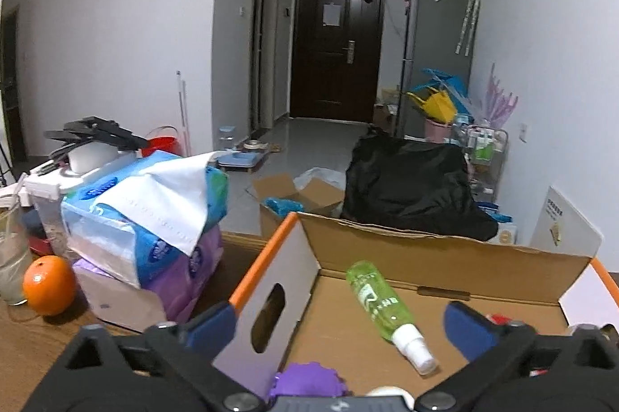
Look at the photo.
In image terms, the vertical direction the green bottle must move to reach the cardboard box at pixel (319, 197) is up.
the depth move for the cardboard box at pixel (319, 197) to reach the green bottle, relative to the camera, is closer
